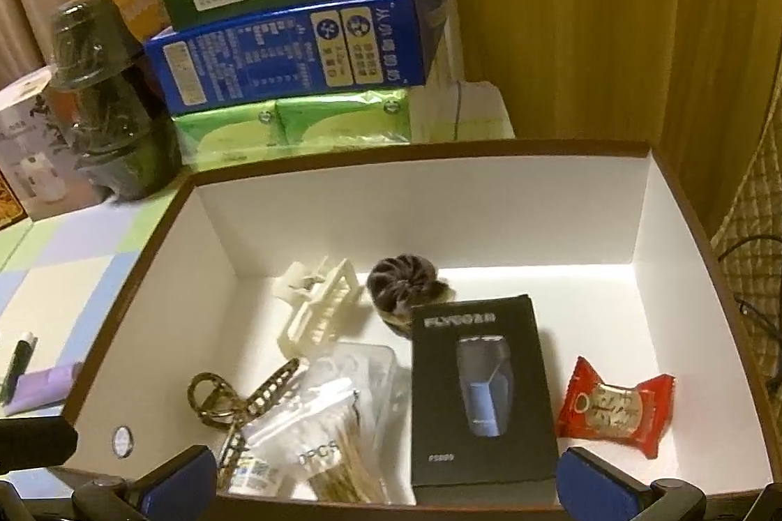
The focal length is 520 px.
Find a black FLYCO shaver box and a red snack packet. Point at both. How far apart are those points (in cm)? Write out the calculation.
Black FLYCO shaver box: pixel (483, 433), depth ≈ 26.1 cm
Red snack packet: pixel (634, 417), depth ≈ 26.9 cm
Gap across the image ≈ 9.0 cm
Depth gap = 26.9 - 26.1 = 0.8 cm
Distance = √(gap across the image² + depth gap²) = √(9.0² + 0.8²) = 9.0 cm
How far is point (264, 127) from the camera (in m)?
0.472
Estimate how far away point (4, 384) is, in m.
0.391
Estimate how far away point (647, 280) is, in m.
0.335
